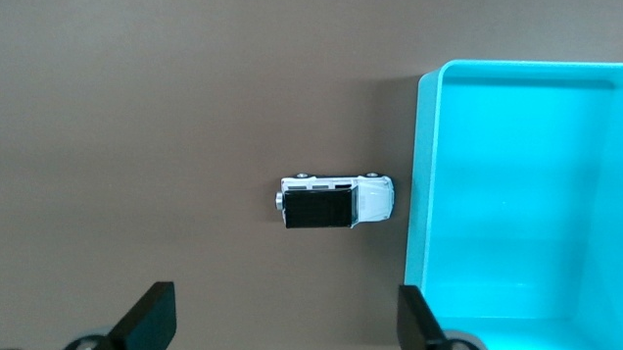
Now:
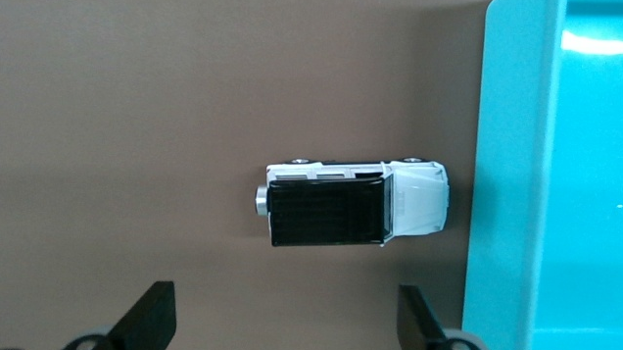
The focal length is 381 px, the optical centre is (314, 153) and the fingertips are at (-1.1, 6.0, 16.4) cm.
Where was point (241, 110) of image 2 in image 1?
[264, 143]
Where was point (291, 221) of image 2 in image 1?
[297, 214]
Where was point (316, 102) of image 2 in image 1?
[311, 138]
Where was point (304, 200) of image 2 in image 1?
[305, 202]
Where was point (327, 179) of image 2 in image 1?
[318, 190]
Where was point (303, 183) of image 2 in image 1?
[304, 192]
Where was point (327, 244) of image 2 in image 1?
[318, 227]
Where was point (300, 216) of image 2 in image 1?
[302, 211]
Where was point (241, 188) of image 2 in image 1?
[264, 192]
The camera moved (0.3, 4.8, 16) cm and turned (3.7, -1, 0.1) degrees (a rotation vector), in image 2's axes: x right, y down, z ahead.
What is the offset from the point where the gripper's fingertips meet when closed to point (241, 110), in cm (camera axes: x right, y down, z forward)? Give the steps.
Match in image 1: (264, 143)
Lens distortion: small
With the camera's turn undone = (264, 143) rotated by (-3.7, 1, -0.1) degrees = (271, 168)
Shift in y = 168 - 110 = 58 px
Pixels from centre = 168 - 153 = 15 px
Depth = (focal length · move down - pixels from centre · move ahead) / shift = (381 · 4.8 - 15 · 16) / 58 = (1828.8 - 240) / 58 = 1588.8 / 58 = 27.4 cm
Right of the camera = (x - centre x) · depth / focal length = (241 - 314) · 27.4 / 381 = -5.2 cm
Down from the camera = (y - centre y) · depth / focal length = (110 - 153) · 27.4 / 381 = -3.1 cm
Offset = (right, down, depth) - fingertips = (-5.2, -3.1, 27.4) - (-1.1, 6.0, 16.4) = (-4.1, -9.1, 11.0) cm
Is that point where the fingertips would close? no
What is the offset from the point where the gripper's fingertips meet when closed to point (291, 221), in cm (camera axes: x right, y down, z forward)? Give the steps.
Match in image 1: (297, 214)
Lens distortion: small, but the point shifts too little to triangulate reliably
Estimated depth ≈ 23.6 cm
Right of the camera = (x - centre x) · depth / focal length = (291 - 314) · 23.6 / 381 = -1.4 cm
Down from the camera = (y - centre y) · depth / focal length = (221 - 153) · 23.6 / 381 = 4.2 cm
Offset = (right, down, depth) - fingertips = (-1.4, 4.2, 23.6) - (-1.1, 6.0, 16.4) = (-0.3, -1.8, 7.2) cm
Is that point where the fingertips would close? no
